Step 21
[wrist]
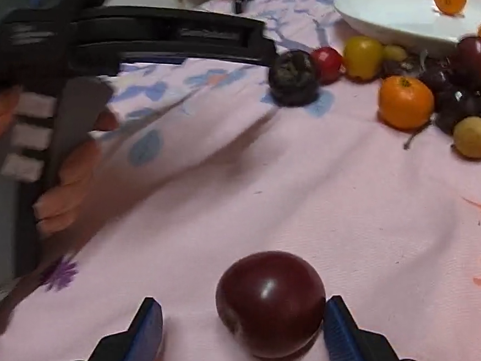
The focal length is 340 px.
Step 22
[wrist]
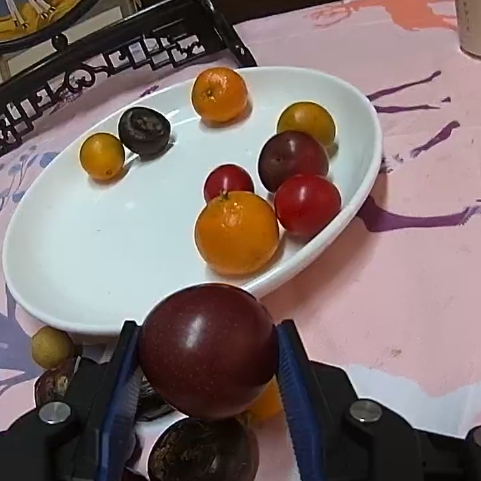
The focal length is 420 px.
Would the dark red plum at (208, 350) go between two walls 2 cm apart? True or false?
false
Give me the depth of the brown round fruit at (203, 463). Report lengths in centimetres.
~13.0 cm
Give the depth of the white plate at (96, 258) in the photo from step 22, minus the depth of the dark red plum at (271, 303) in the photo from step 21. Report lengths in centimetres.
15.9 cm
